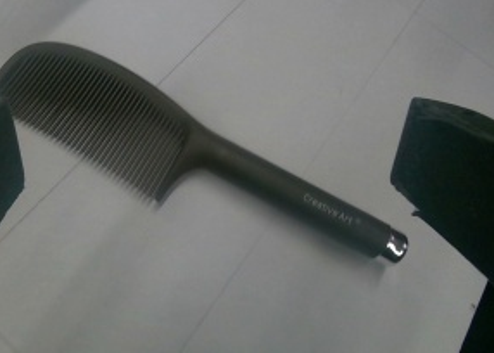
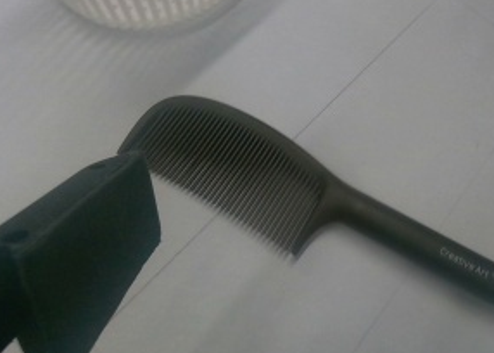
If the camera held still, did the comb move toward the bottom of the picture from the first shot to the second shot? Yes.
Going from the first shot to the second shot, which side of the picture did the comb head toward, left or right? Right.
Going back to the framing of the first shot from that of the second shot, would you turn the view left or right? Right.
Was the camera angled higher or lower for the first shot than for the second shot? Lower.
